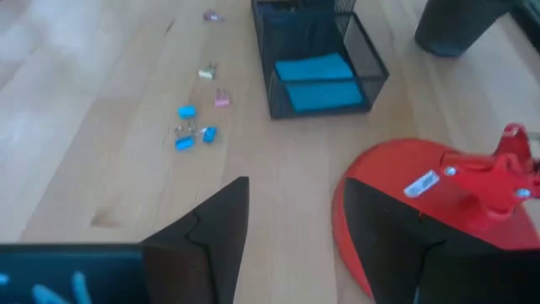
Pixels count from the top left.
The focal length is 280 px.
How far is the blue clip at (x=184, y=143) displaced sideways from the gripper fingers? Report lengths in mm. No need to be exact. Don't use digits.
eighty-six millimetres left

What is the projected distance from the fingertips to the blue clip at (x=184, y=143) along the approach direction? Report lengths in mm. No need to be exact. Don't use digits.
one hundred forty-one millimetres

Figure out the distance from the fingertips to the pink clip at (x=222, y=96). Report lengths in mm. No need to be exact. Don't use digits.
two hundred one millimetres

